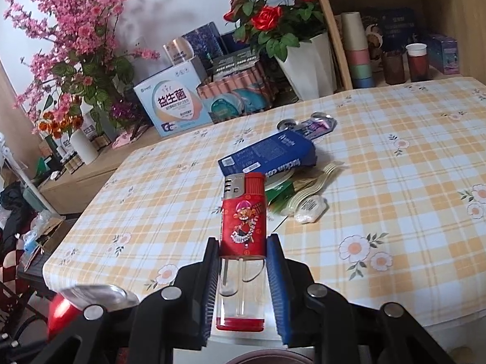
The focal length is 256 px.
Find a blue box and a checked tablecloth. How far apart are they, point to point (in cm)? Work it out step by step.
Blue box: at (268, 155), depth: about 41.5 cm
Checked tablecloth: at (428, 174), depth: about 30.9 cm
Difference in the image plane: about 23.8 cm
Depth difference = 41.5 - 30.9 = 10.6 cm
Total distance = sqrt(difference in the image plane^2 + depth difference^2) = sqrt(23.8^2 + 10.6^2) = 26.1 cm
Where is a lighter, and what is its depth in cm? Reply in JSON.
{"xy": [244, 231], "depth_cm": 12.5}
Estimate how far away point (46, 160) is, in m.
1.416
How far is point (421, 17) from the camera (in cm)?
61.9
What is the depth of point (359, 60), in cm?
58.8
